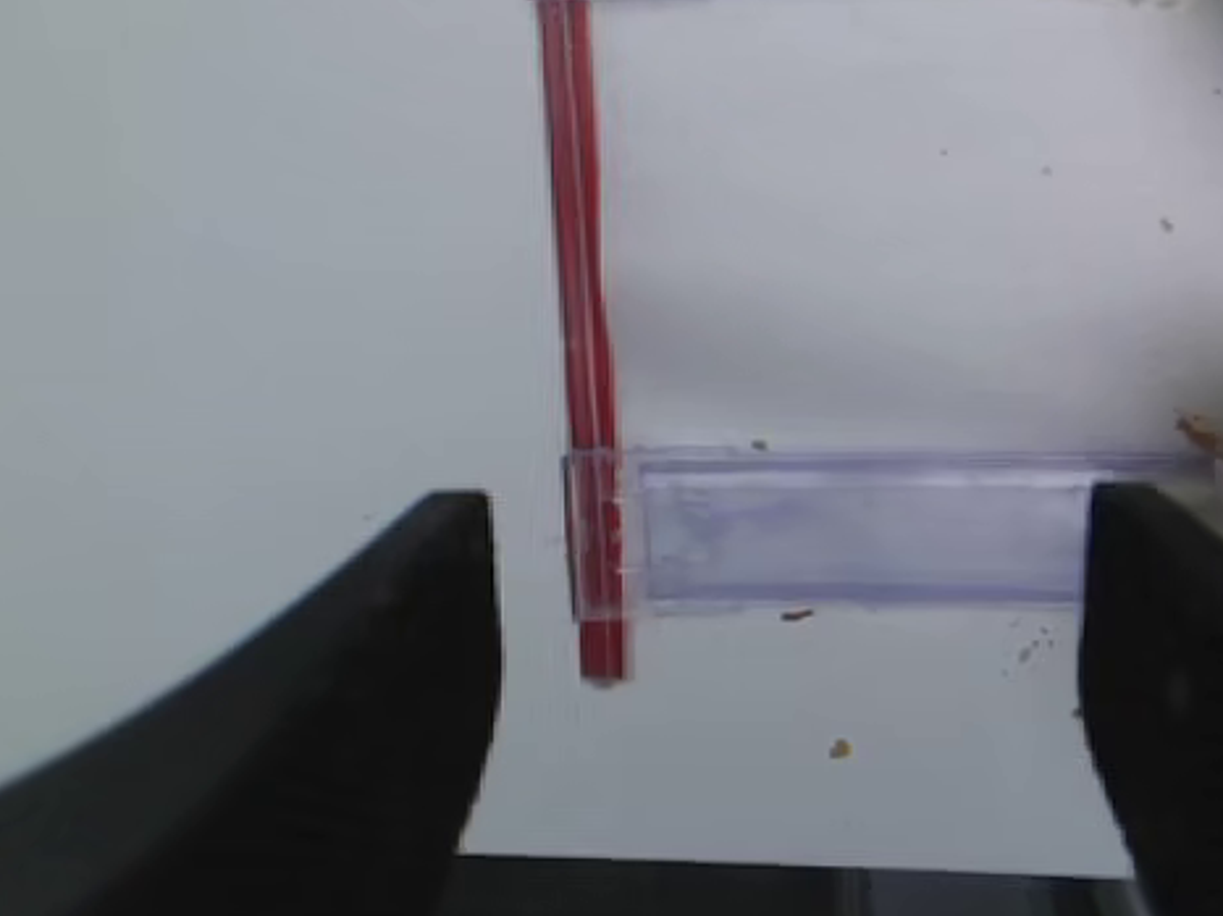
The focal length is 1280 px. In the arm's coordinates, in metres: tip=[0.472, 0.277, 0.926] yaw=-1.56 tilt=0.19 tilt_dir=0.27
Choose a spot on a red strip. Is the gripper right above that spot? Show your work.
Red strip: pixel (597, 408)
Spot straight below the gripper: (817, 277)
Error right in the picture ≈ -0.048 m
Error up in the picture ≈ -0.030 m
Picture right, in the arm's axes = (cos(yaw), sin(yaw)) = (cos(-1.56), sin(-1.56)) = (0.011, -1.000)
Picture up, in the arm's axes = (-sin(yaw), cos(yaw)) = (1.000, 0.011)
Move = error right * picture right + error up * picture up = -0.048 * (0.011, -1.000) + (-0.030) * (1.000, 0.011) = (-0.031, 0.048) m
New position = tip + move = (0.472, 0.277) + (-0.031, 0.048) = (0.441, 0.325) m
Distance to move = sqrt((-0.031)^2 + 0.048^2) = 0.057 m
Lined up (within 0.02 m)? 0.057 >= 0.02, so no
